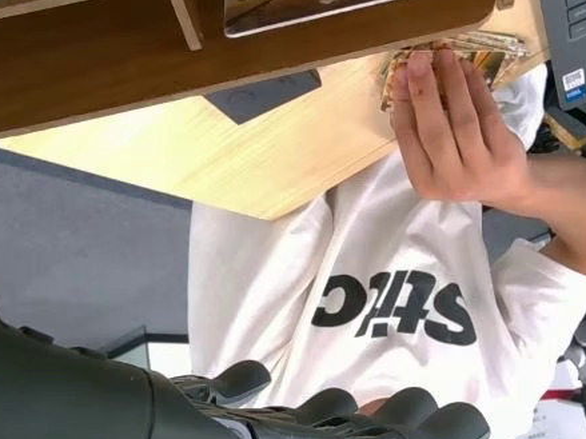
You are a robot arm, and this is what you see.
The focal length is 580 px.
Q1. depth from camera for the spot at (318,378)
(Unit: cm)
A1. 59.6

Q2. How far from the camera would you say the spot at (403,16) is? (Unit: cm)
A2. 19.4

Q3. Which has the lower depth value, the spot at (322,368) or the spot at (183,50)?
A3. spot at (183,50)

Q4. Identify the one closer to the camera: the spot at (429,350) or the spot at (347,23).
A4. spot at (347,23)

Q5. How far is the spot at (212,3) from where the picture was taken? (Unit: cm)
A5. 20.6

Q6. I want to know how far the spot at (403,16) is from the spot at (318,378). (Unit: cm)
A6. 46.5

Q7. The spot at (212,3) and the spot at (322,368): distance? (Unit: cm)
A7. 45.9

